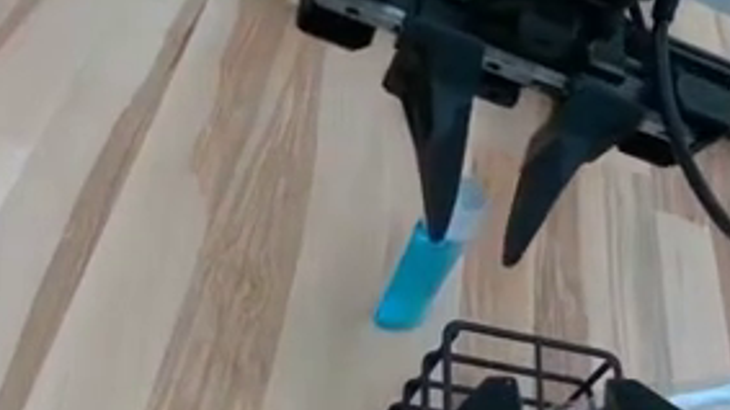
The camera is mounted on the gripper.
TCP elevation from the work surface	254 millimeters.
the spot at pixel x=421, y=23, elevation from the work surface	157 millimeters.
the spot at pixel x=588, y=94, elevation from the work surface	157 millimeters.
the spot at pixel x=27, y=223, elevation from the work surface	0 millimeters.
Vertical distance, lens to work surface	339 millimeters.
